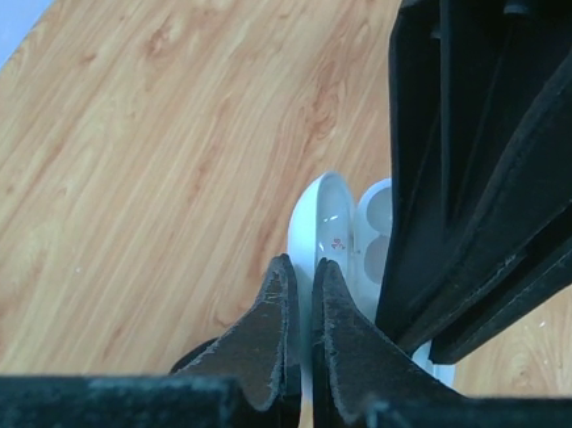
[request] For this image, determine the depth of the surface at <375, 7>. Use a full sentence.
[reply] The image puts the surface at <375, 7> at a depth of 52.3 cm.
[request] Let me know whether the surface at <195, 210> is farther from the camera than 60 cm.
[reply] no
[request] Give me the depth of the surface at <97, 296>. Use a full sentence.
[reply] From the viewpoint of this photo, the surface at <97, 296> is 44.5 cm away.
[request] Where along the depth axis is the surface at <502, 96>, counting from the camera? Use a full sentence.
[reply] The z-distance from the camera to the surface at <502, 96> is 10.5 cm.
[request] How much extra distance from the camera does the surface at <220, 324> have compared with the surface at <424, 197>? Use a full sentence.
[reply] The surface at <220, 324> sits deeper in the scene than the surface at <424, 197>, by 28.3 cm.
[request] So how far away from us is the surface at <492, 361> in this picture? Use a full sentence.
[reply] The distance between the lens and the surface at <492, 361> is 36.5 cm.
